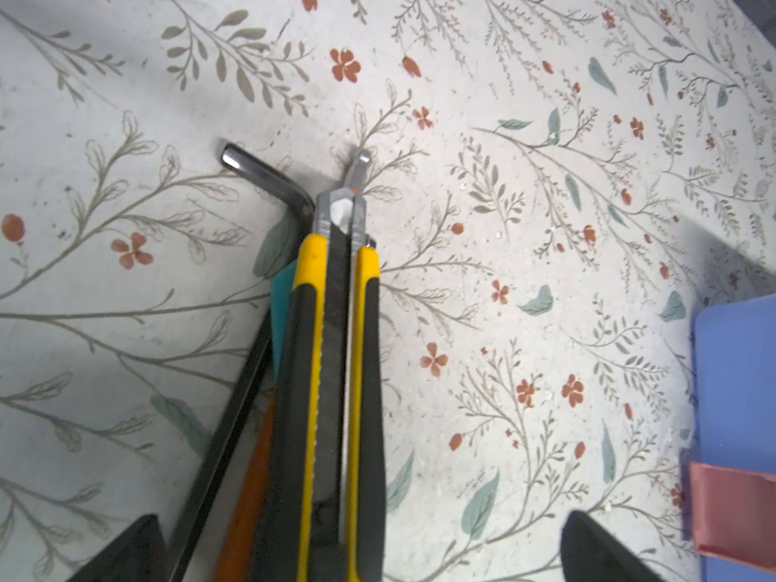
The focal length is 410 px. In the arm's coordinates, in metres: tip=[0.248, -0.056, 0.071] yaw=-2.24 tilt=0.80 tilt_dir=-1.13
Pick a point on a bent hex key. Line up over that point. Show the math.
Bent hex key: at (265, 181)
Where the gripper would land: (324, 517)
Gap right in the picture ≈ -0.016 m
Gap up in the picture ≈ 0.110 m
Picture right, in the arm's axes = (cos(yaw), sin(yaw)) = (cos(-2.24), sin(-2.24)) = (-0.620, -0.784)
Picture up, in the arm's axes = (-sin(yaw), cos(yaw)) = (0.784, -0.620)
Move = gap right × picture right + gap up × picture up = -0.016 × (-0.620, -0.784) + 0.110 × (0.784, -0.620) = (0.096, -0.056) m
Target = tip + move = (0.248, -0.056) + (0.096, -0.056) = (0.344, -0.112) m
Distance to move = √(0.096² + (-0.056)²) = 0.111 m
Lined up before moving (within 0.02 m)? 0.111 ≥ 0.02, so no
